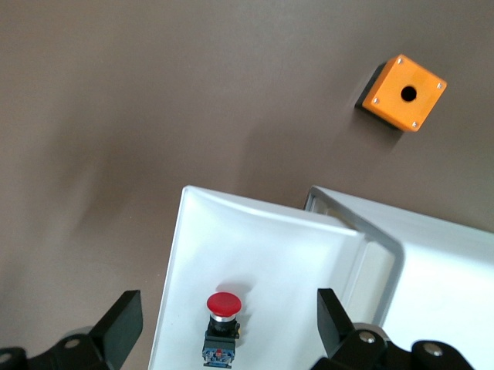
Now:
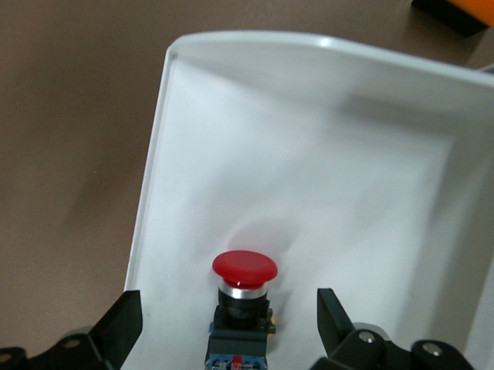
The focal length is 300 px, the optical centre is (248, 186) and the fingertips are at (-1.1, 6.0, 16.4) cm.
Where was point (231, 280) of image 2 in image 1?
[216, 313]
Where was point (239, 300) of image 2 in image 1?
[220, 322]
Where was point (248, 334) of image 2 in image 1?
[225, 338]
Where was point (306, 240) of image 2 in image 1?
[260, 287]
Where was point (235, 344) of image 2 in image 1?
[218, 343]
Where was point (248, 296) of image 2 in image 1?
[225, 320]
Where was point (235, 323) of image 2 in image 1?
[218, 333]
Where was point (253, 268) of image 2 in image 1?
[228, 306]
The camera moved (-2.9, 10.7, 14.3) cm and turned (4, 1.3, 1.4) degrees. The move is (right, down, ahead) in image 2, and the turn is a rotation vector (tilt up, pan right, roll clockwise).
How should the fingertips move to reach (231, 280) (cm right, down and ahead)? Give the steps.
Same point in image 1: (216, 313)
Lens distortion: small
Without the rotation = (216, 313) rotated by (-4, -1.3, -1.4) degrees = (211, 340)
Parallax in y = 340 - 280 = 60 px
Pixels from centre = 340 - 186 = 154 px
Depth = (focal length * move down - pixels from centre * move ahead) / parallax = (300 * 10.7 - 154 * 14.3) / 60 = (3210 - 2202.2) / 60 = 1007.8 / 60 = 16.8 cm
Right of the camera = (x - centre x) * depth / focal length = (231 - 248) * 16.8 / 300 = -1.0 cm
Down from the camera = (y - centre y) * depth / focal length = (280 - 186) * 16.8 / 300 = 5.3 cm
Offset = (right, down, depth) - fingertips = (-1.0, 5.3, 16.8) - (-1.1, 6.0, 16.4) = (0.1, -0.7, 0.4) cm
If I closed now, would that point be between the fingertips? yes
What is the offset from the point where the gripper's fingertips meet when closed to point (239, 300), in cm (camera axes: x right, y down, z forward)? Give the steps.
Same point in image 1: (220, 322)
Lens distortion: too large to triangulate
Depth ~ 16.7 cm
Right of the camera = (x - centre x) * depth / focal length = (239 - 248) * 16.7 / 300 = -0.5 cm
Down from the camera = (y - centre y) * depth / focal length = (300 - 186) * 16.7 / 300 = 6.3 cm
Offset = (right, down, depth) - fingertips = (-0.5, 6.3, 16.7) - (-1.1, 6.0, 16.4) = (0.6, 0.3, 0.3) cm
If I closed now, would that point be between the fingertips? yes
